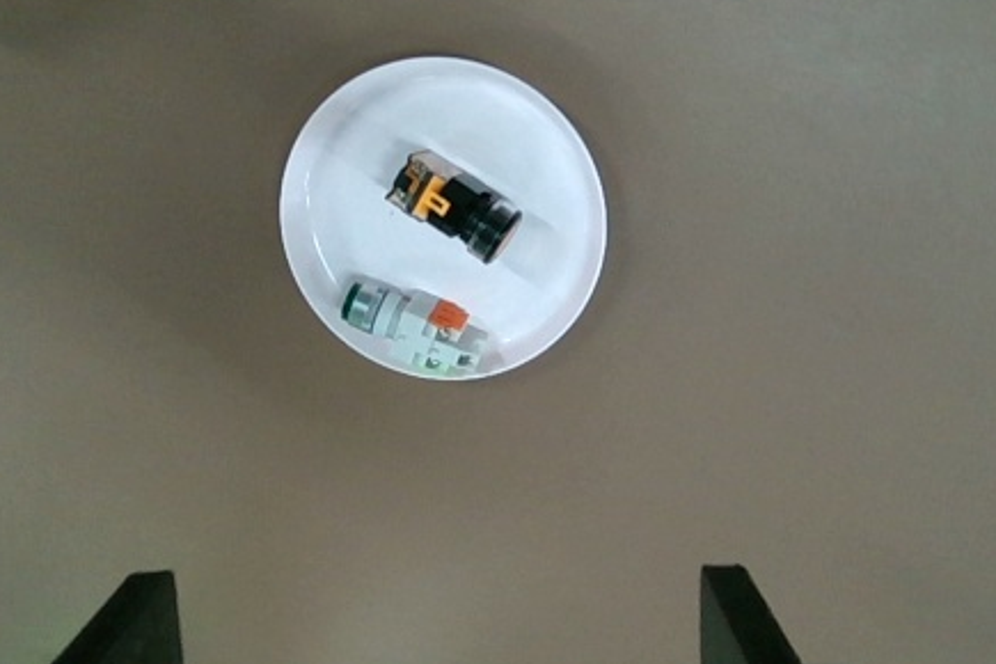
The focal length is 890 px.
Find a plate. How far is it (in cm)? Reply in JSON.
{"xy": [463, 111], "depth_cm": 48.2}
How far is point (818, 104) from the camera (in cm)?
46.2
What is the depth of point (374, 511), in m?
0.57
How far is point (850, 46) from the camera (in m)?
0.45
